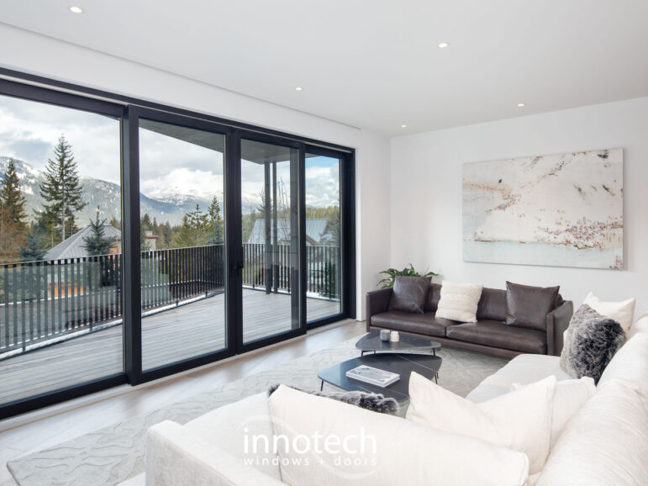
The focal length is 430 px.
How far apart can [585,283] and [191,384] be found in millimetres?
4459

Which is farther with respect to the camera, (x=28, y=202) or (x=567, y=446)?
(x=28, y=202)

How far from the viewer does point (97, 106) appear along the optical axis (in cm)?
332

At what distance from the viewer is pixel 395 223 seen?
656 cm

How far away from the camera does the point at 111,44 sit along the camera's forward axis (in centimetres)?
301

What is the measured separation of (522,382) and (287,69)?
2917mm

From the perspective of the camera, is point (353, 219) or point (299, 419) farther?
point (353, 219)

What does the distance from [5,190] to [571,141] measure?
5.61 m

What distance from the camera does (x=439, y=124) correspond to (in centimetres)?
573

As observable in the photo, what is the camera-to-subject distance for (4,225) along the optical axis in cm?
288

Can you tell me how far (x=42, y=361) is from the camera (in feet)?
10.3

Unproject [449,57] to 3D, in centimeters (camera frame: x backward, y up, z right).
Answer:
(-337, 147, 99)

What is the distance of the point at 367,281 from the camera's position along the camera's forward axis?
6.16 metres

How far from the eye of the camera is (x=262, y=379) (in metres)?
3.77

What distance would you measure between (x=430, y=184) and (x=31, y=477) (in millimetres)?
5392

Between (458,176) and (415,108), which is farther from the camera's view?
(458,176)

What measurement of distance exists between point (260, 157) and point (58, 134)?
206 centimetres

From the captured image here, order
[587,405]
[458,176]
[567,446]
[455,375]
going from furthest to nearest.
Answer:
1. [458,176]
2. [455,375]
3. [587,405]
4. [567,446]

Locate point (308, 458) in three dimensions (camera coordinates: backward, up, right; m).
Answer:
(-1.13, -0.56, -0.04)

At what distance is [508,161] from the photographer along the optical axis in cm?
547

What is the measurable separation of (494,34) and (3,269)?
3770 mm

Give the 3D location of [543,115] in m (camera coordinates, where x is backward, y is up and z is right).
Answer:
(-5.23, 1.55, 2.65)

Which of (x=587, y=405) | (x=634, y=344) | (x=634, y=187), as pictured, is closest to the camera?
(x=587, y=405)
